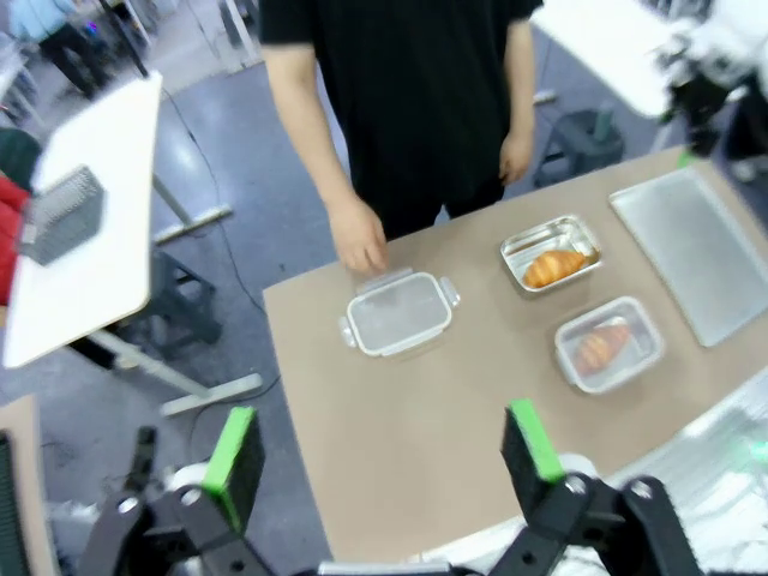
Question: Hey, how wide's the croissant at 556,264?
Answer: approx. 0.058 m

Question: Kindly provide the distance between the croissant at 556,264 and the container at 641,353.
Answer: approx. 0.240 m

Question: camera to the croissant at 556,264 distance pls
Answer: approx. 0.782 m

